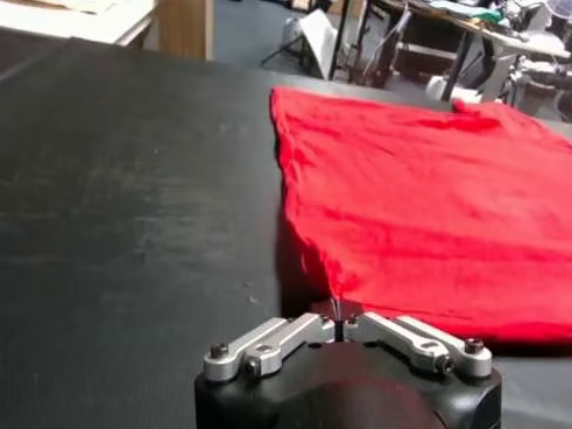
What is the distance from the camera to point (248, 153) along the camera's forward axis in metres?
0.397

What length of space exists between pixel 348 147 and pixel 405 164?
0.217 ft

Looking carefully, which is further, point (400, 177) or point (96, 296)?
point (400, 177)

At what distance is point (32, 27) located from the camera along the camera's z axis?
0.603 metres

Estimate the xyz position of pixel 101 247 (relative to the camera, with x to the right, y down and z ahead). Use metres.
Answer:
(-0.121, 0.022, 0.263)

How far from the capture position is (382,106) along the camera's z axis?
528 mm

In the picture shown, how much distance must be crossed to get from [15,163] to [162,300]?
187 millimetres

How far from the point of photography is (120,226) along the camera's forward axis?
28.1 cm

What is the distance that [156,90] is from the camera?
48.4 centimetres

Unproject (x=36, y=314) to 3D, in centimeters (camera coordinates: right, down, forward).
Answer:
(-13.3, 5.4, 21.7)

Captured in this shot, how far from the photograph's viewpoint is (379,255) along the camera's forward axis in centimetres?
29.1

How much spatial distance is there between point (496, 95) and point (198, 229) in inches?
71.71

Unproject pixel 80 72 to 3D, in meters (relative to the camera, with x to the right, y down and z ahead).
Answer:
(-0.248, -0.172, 0.486)

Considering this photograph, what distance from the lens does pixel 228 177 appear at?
35.5 centimetres

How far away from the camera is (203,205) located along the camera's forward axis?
1.035ft

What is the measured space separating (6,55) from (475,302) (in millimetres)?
582

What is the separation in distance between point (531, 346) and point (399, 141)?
0.270 m

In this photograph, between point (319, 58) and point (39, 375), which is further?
point (319, 58)

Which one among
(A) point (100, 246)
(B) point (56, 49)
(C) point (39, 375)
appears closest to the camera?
(C) point (39, 375)

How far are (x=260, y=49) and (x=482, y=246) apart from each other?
12.225ft

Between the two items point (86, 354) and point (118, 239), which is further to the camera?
point (118, 239)

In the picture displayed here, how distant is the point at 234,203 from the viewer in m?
0.325

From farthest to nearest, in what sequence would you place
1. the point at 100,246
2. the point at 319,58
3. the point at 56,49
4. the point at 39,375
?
the point at 319,58, the point at 56,49, the point at 100,246, the point at 39,375
